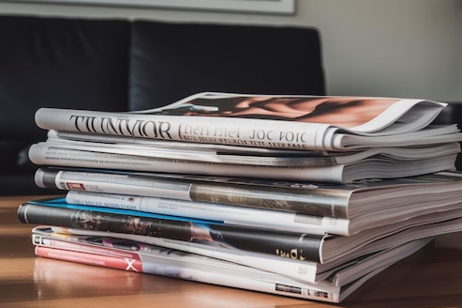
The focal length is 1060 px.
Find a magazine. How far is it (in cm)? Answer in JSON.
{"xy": [216, 231], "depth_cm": 79.6}
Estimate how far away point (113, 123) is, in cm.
83.9
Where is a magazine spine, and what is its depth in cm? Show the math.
Location: (201, 190)
Endpoints: (35, 176), (347, 204)
Apparent span = sqrt((347 - 35)^2 + (204 - 176)^2) = 313 px
Physical span ≈ 23.8 cm
Depth = focal length * physical span / apparent span = 1060 * 23.8 / 313 = 80.6 cm
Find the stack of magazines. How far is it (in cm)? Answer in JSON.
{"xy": [250, 190], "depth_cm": 78.6}
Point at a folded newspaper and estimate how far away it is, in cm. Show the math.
Location: (268, 122)
Endpoints: (36, 118), (459, 133)
Apparent span = sqrt((459 - 36)^2 + (133 - 118)^2) = 423 px
Physical span ≈ 33.0 cm
Depth = focal length * physical span / apparent span = 1060 * 33.0 / 423 = 82.7 cm
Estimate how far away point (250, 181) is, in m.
0.798
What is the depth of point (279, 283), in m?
0.782
